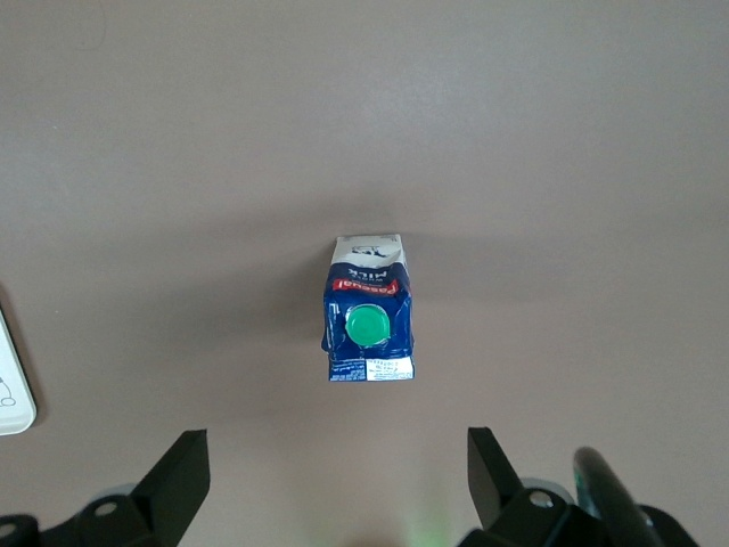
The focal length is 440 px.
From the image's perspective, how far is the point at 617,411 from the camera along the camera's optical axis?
592 millimetres

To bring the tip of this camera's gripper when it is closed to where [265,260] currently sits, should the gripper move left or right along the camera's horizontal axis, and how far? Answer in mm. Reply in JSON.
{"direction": "left", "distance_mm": 111}

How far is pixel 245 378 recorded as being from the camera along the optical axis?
57.7 centimetres

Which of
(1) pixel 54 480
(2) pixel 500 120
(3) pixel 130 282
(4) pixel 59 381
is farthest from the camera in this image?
(1) pixel 54 480

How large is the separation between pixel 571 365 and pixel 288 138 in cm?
45.3

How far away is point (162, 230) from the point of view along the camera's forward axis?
0.523 meters

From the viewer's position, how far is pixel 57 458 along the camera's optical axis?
0.611 meters

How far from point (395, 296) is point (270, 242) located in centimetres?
22.9

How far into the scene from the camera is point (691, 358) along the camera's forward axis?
0.570 metres

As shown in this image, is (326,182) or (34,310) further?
(34,310)

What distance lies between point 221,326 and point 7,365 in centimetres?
28.7

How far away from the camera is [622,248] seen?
52.9 cm

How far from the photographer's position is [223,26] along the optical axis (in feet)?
1.517

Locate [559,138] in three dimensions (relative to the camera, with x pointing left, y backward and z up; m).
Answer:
(-0.217, -0.494, 0.154)

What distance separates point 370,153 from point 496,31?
0.183 m

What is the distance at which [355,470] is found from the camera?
61.6 centimetres

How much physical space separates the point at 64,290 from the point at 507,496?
0.597 m

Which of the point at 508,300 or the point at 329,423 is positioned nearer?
the point at 508,300

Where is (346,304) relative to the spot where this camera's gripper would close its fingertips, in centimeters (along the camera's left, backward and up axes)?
(0.5, -18.2, 3.7)

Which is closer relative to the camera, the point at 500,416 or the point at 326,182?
the point at 326,182

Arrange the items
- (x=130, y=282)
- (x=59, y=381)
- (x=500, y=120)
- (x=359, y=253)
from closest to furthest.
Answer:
(x=359, y=253), (x=500, y=120), (x=130, y=282), (x=59, y=381)

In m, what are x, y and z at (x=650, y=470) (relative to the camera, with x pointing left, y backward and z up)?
(-0.402, -0.618, -0.276)

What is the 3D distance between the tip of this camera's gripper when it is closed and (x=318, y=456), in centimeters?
48.9

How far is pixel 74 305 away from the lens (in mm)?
549

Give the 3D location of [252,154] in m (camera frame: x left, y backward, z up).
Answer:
(0.130, -0.498, 0.137)

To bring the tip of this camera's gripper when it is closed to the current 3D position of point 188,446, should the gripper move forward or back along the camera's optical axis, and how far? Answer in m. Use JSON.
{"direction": "back", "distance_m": 0.025}

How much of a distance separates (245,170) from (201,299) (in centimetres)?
17.0
